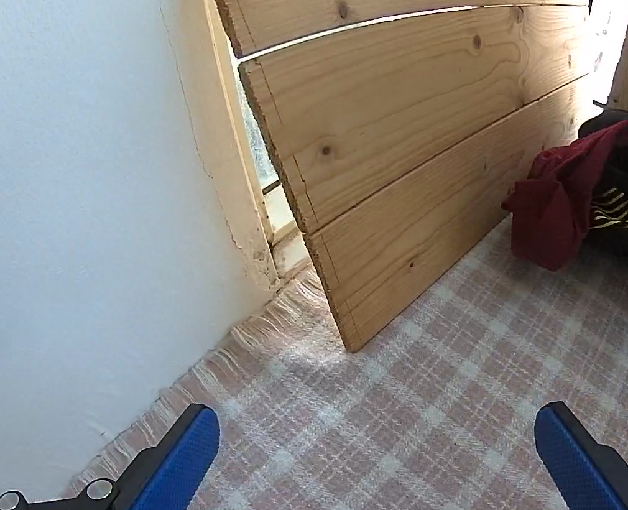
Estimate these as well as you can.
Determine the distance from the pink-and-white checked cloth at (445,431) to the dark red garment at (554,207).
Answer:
155 mm.
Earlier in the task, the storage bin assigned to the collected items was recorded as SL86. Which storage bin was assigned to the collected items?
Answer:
Bin SL86
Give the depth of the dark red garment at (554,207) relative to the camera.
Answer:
206 mm.
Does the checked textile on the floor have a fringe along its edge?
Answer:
Yes, the checked textile has a fringe along its edge.
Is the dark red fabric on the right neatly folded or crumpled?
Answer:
The dark red fabric is crumpled.
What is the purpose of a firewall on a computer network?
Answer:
A firewall monitors network traffic and blocks connections that its rules do not permit.
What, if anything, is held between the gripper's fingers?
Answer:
Nothing
